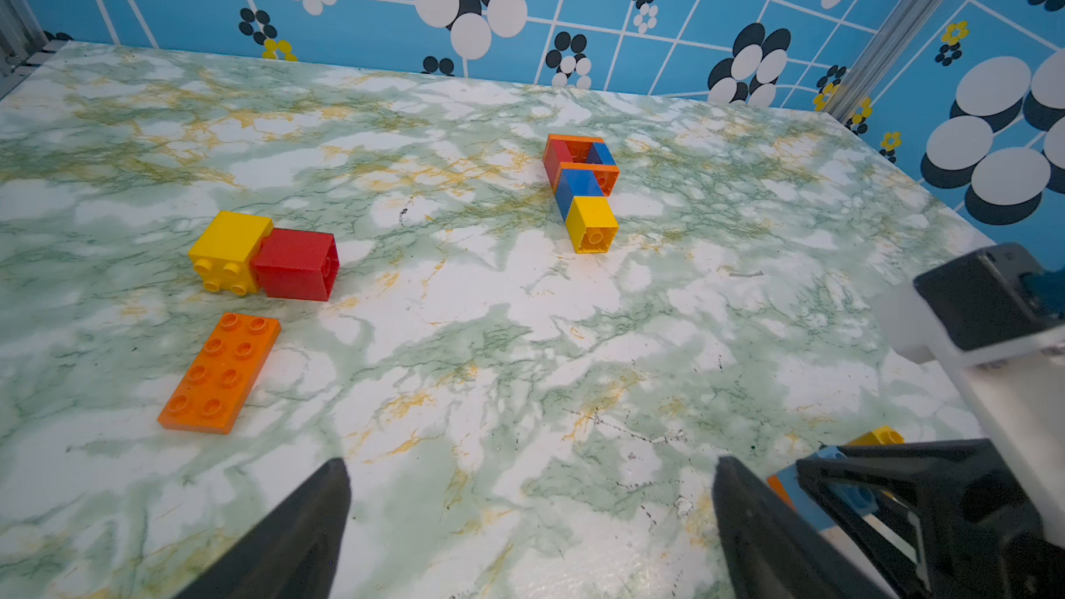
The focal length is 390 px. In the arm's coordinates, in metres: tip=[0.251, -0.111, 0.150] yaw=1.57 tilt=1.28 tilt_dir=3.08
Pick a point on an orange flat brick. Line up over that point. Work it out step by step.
Orange flat brick: pixel (219, 372)
Spot straight below the gripper: (461, 583)
Error right in the picture ~ -0.148 m
Error up in the picture ~ 0.083 m
Picture right, in the arm's axes = (cos(yaw), sin(yaw)) = (cos(1.57), sin(1.57)) = (0.001, 1.000)
Picture up, in the arm's axes = (-sin(yaw), cos(yaw)) = (-1.000, 0.001)
Move = error right * picture right + error up * picture up = -0.148 * (0.001, 1.000) + 0.083 * (-1.000, 0.001) = (-0.083, -0.148) m
Target = tip + move = (0.251, -0.111) + (-0.083, -0.148) = (0.168, -0.259) m
Length of the move = sqrt((-0.083)**2 + (-0.148)**2) = 0.170 m
Lined up before moving (within 0.02 m)? 0.170 >= 0.02, so no
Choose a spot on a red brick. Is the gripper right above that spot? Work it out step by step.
Red brick: pixel (297, 263)
Spot straight below the gripper: (461, 583)
Error right in the picture ~ -0.128 m
Error up in the picture ~ 0.148 m
Picture right, in the arm's axes = (cos(yaw), sin(yaw)) = (cos(1.57), sin(1.57)) = (0.001, 1.000)
Picture up, in the arm's axes = (-sin(yaw), cos(yaw)) = (-1.000, 0.001)
Move = error right * picture right + error up * picture up = -0.128 * (0.001, 1.000) + 0.148 * (-1.000, 0.001) = (-0.148, -0.128) m
Target = tip + move = (0.251, -0.111) + (-0.148, -0.128) = (0.103, -0.239) m
Length of the move = sqrt((-0.148)**2 + (-0.128)**2) = 0.196 m
Lined up (within 0.02 m)? 0.196 >= 0.02, so no
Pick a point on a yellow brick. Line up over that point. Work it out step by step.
Yellow brick: pixel (228, 251)
Spot straight below the gripper: (461, 583)
Error right in the picture ~ -0.169 m
Error up in the picture ~ 0.148 m
Picture right, in the arm's axes = (cos(yaw), sin(yaw)) = (cos(1.57), sin(1.57)) = (0.001, 1.000)
Picture up, in the arm's axes = (-sin(yaw), cos(yaw)) = (-1.000, 0.001)
Move = error right * picture right + error up * picture up = -0.169 * (0.001, 1.000) + 0.148 * (-1.000, 0.001) = (-0.148, -0.169) m
Target = tip + move = (0.251, -0.111) + (-0.148, -0.169) = (0.103, -0.280) m
Length of the move = sqrt((-0.148)**2 + (-0.169)**2) = 0.225 m
Lined up before moving (within 0.02 m)? 0.225 >= 0.02, so no
